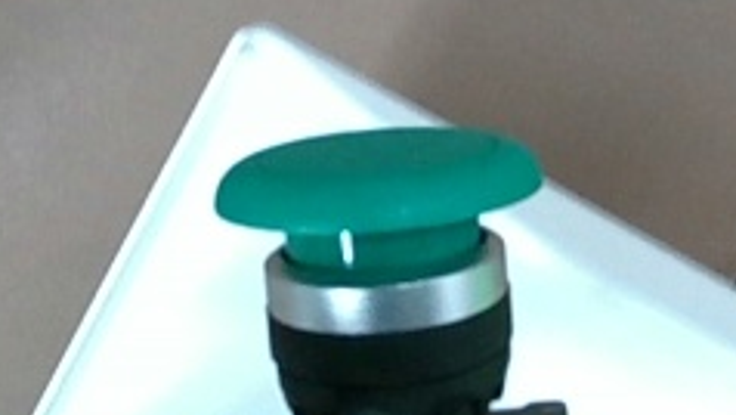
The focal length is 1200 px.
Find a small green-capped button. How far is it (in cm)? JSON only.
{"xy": [378, 205], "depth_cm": 13.7}
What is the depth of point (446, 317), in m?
0.138
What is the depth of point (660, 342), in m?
0.239
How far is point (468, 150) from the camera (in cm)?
14.9
